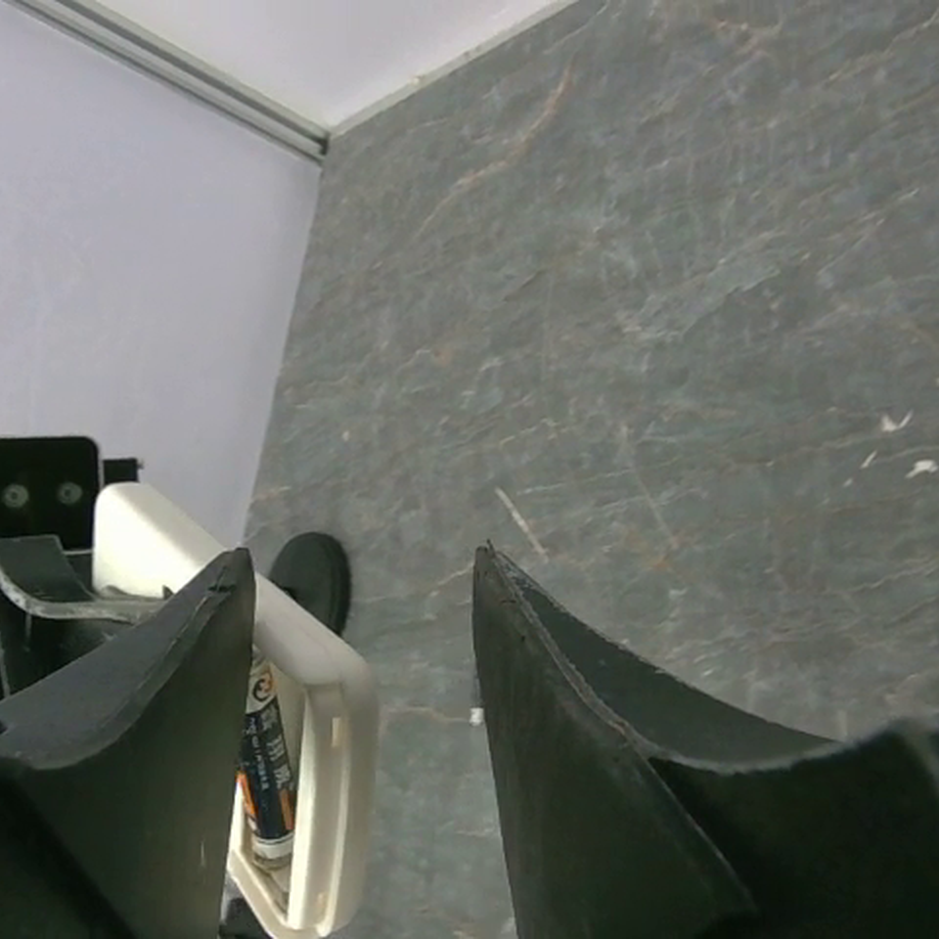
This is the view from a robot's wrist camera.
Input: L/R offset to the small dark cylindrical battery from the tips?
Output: left by 18 millimetres
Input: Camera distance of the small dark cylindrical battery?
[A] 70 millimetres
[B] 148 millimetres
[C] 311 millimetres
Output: B
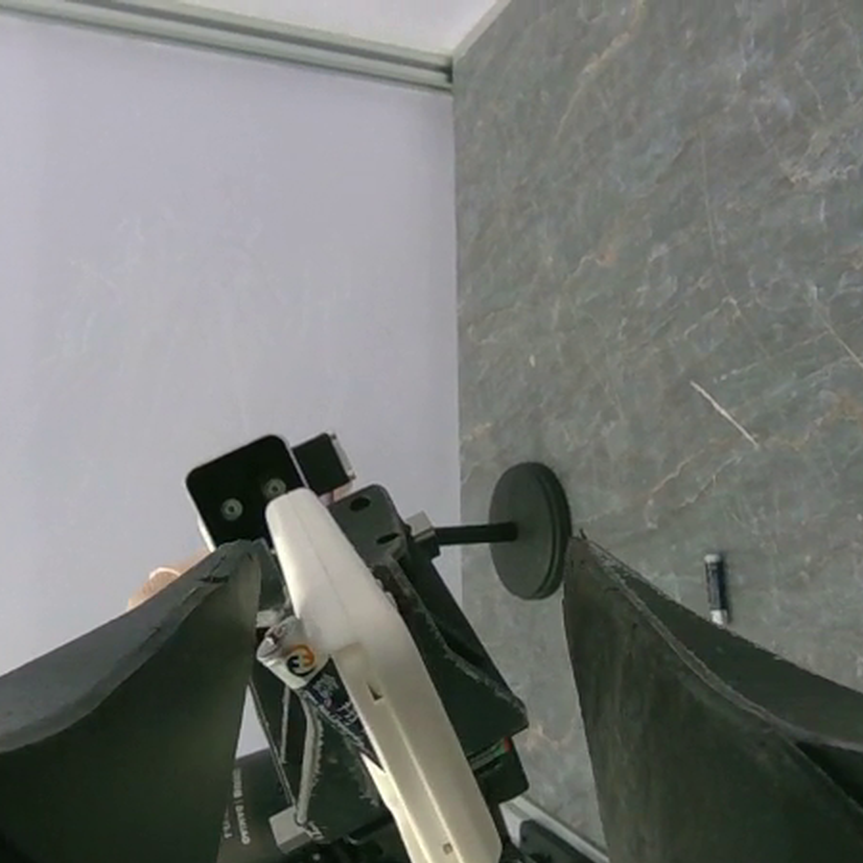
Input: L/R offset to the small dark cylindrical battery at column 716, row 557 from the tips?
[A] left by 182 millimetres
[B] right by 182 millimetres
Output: B
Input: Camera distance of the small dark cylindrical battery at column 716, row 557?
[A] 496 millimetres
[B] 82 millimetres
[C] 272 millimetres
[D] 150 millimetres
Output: A
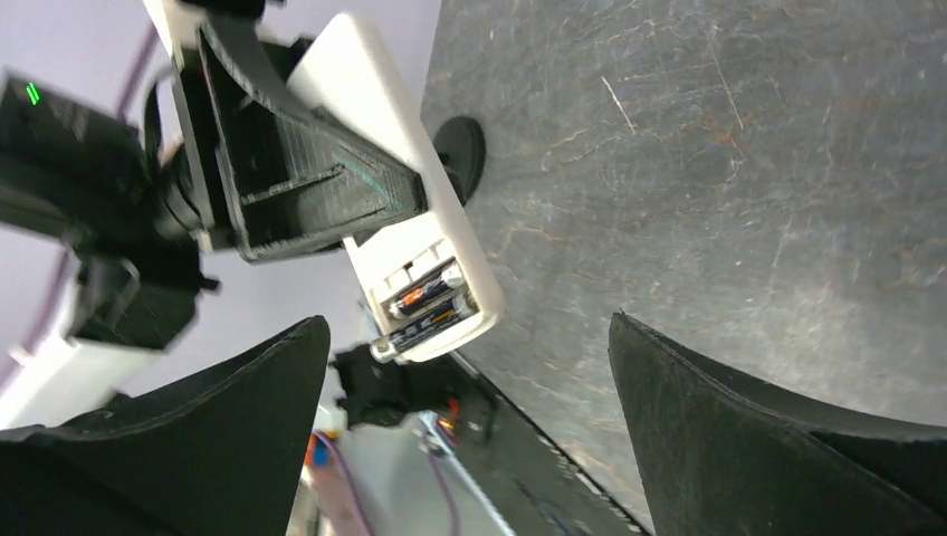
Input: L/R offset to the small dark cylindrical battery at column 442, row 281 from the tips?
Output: left by 9 millimetres
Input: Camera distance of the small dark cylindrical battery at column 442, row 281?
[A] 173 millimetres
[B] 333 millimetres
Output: A
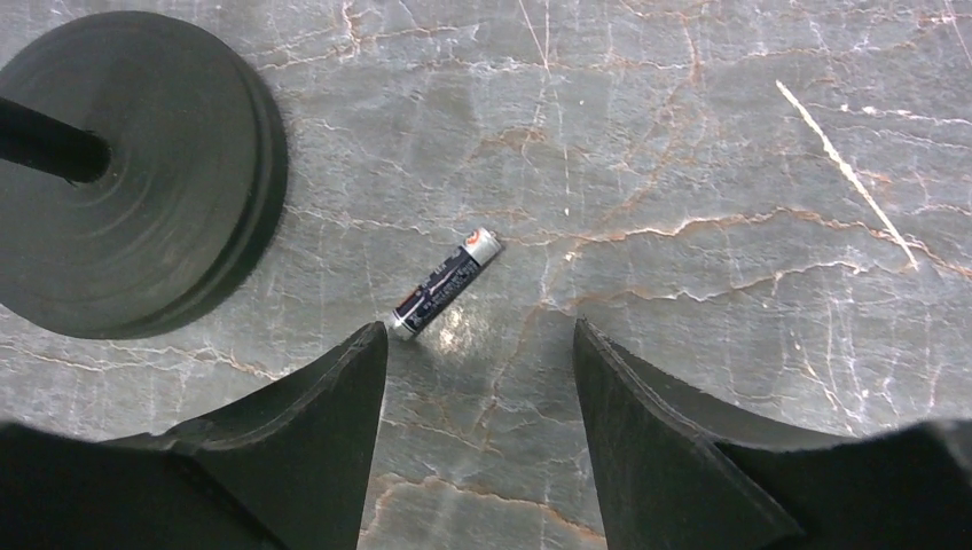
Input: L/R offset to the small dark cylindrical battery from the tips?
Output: left by 14 millimetres
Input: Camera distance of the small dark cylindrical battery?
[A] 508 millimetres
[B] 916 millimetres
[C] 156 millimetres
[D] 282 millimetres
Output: C
